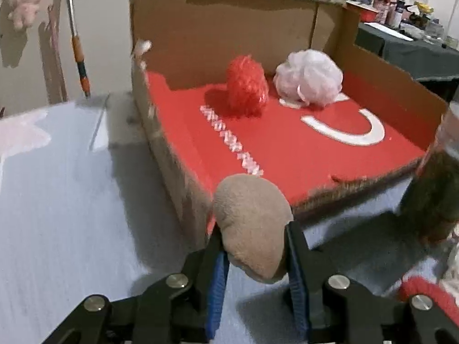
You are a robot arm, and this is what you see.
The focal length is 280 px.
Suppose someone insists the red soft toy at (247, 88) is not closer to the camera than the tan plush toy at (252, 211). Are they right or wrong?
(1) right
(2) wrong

(1)

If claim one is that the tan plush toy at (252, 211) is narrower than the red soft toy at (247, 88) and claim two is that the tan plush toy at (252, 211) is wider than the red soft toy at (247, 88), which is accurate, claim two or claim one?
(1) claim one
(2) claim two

(1)

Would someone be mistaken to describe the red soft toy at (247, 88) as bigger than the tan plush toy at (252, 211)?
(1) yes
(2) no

(2)

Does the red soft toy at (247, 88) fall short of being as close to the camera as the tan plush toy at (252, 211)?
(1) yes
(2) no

(1)

